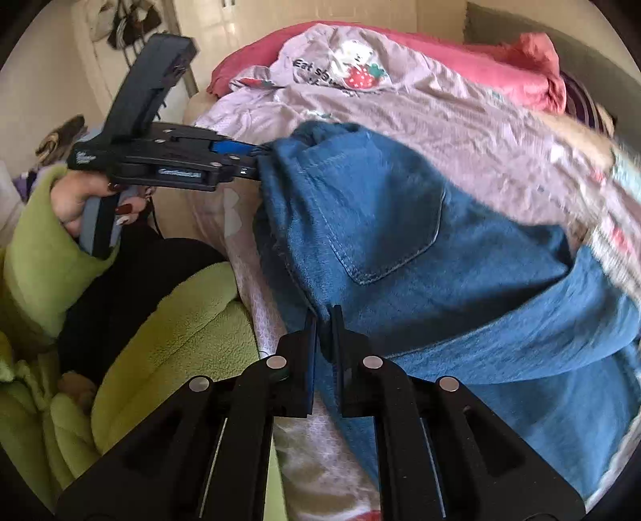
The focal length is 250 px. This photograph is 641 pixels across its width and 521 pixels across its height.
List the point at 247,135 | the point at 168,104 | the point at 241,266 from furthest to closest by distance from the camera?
the point at 168,104 → the point at 247,135 → the point at 241,266

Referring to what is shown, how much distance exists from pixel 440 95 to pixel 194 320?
1.757ft

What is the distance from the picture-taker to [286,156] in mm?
164

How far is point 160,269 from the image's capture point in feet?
0.540

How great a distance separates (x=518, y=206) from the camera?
0.193m

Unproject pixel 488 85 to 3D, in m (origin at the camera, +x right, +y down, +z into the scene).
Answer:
(0.478, -0.482, 0.448)

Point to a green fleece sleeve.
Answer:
(40, 249)

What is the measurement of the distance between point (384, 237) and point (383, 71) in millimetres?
496

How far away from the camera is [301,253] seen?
136 mm

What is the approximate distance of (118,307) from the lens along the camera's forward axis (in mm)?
139

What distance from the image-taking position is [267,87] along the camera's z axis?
0.436 m

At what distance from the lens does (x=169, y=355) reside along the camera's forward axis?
4.46 inches

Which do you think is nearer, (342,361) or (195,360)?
(342,361)

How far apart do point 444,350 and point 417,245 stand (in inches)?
2.55

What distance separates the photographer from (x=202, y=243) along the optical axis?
0.211 meters

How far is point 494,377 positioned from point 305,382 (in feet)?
0.402

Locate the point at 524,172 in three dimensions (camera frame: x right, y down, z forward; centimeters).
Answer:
(26.3, -10.7, 22.3)

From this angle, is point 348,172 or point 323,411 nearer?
point 323,411
